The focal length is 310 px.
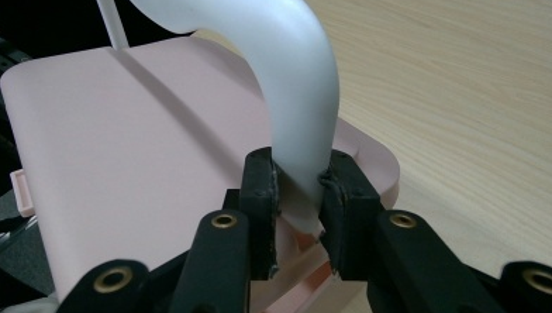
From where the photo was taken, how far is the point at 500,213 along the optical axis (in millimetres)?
270

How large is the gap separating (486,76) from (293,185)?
361mm

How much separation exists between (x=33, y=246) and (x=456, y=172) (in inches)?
57.31

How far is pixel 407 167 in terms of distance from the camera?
0.315m

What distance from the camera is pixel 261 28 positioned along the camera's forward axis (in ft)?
0.239

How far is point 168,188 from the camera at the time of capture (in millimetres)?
122

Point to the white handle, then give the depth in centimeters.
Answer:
[282,69], 7.5 centimeters

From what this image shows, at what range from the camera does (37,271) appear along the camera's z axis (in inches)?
43.42

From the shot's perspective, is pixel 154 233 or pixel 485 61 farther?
pixel 485 61

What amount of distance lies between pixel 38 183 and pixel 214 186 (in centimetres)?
7.4

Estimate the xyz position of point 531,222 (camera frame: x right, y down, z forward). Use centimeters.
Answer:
(21.5, 5.5, 26.1)

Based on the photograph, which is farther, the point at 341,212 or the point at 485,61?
the point at 485,61

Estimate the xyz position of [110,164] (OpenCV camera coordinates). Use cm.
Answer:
(-7.4, 0.3, 13.4)

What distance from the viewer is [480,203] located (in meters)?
0.278

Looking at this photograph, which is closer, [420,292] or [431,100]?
[420,292]

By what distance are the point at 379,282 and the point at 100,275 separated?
61mm

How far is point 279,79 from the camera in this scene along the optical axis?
7.7cm

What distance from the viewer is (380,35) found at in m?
0.429
